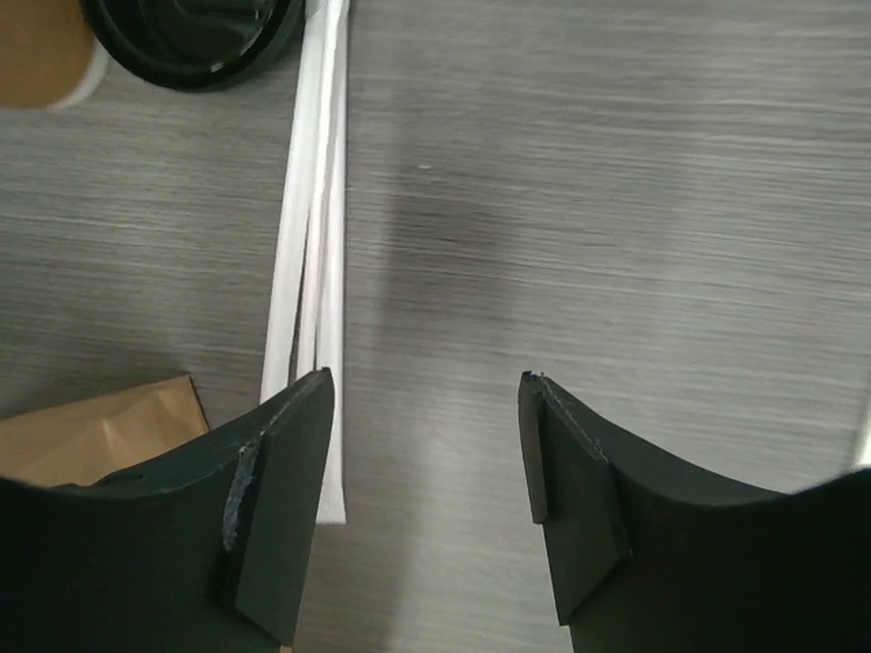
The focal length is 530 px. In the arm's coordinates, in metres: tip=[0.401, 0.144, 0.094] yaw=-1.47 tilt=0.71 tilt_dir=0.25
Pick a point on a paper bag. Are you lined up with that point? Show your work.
Paper bag: pixel (76, 442)
Where the gripper would land if lowered straight down: (454, 334)
Gap right in the picture ~ -0.126 m
Gap up in the picture ~ -0.031 m
Picture right, in the arm's axes = (cos(yaw), sin(yaw)) = (cos(-1.47), sin(-1.47)) = (0.101, -0.995)
Picture up, in the arm's axes = (-sin(yaw), cos(yaw)) = (0.995, 0.101)
Move = gap right * picture right + gap up * picture up = -0.126 * (0.101, -0.995) + (-0.031) * (0.995, 0.101) = (-0.044, 0.122) m
Target = tip + move = (0.401, 0.144) + (-0.044, 0.122) = (0.357, 0.266) m
Distance to move = sqrt((-0.044)**2 + 0.122**2) = 0.130 m
Lined up (within 0.02 m)? 0.130 >= 0.02, so no
